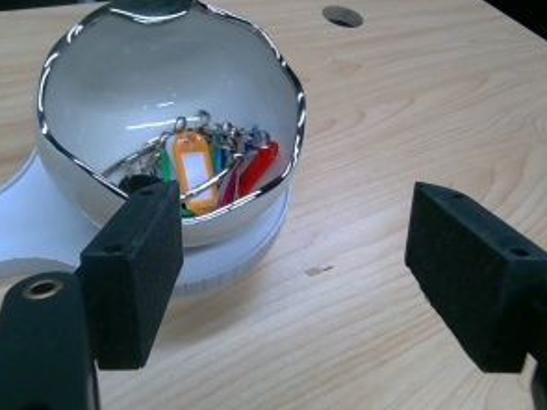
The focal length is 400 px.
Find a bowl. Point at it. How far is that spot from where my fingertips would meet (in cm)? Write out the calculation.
Where the fingertips would meet: pixel (292, 214), depth: about 11.4 cm
Bowl: pixel (171, 93), depth: about 26.0 cm
Forward = object depth - fingertip depth = 26.0 - 11.4 = 14.6 cm
Right of the fingertips: about -6.5 cm
Down from the fingertips: about -6.8 cm
Total distance = sqrt(forward^2 + right^2 + down^2) = sqrt(14.6^2 + (-6.5)^2 + (-6.8)^2) = 17.4 cm
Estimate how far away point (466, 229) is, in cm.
7.7
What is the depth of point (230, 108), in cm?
26.6
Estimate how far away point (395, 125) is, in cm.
35.5
